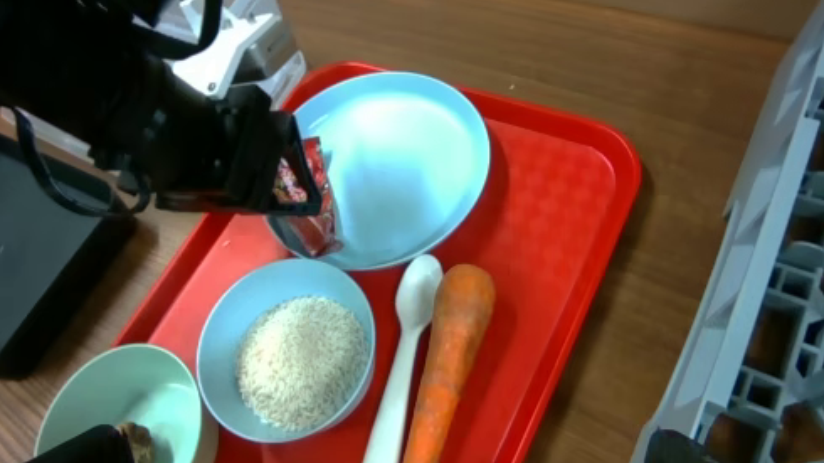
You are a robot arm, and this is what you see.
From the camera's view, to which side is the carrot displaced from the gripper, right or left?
Right.

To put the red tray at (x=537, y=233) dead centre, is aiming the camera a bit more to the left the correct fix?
No.

